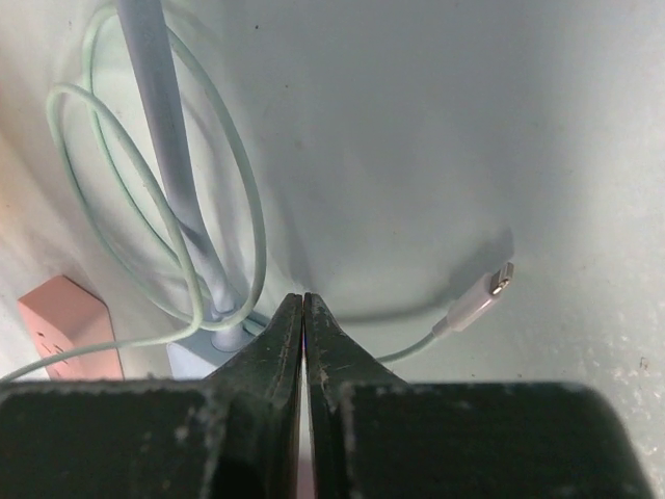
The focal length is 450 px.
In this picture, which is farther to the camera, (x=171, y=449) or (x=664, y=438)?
(x=664, y=438)

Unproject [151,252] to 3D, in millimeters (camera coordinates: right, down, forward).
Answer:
(-78, 1, 188)

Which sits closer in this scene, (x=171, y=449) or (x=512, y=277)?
(x=171, y=449)

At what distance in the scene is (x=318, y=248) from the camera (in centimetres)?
14.0

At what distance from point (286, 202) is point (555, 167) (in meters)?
0.072

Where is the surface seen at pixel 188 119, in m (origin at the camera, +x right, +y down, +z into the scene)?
(-0.044, -0.040, 0.134)

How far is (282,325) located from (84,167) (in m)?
0.124

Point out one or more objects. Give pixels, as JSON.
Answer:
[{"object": "loose cable connector", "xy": [482, 292]}]

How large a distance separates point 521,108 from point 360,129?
0.036m

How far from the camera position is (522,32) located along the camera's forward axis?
8.4 centimetres

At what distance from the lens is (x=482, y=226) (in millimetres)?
110

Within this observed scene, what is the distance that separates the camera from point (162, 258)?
0.613 ft

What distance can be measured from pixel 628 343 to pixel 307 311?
79 millimetres

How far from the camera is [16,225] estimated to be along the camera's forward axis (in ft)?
0.798

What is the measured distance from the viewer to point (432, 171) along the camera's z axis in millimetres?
107

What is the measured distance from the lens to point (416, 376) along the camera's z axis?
15.2 centimetres

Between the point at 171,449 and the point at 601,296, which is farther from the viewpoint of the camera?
the point at 601,296

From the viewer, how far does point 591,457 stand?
32mm
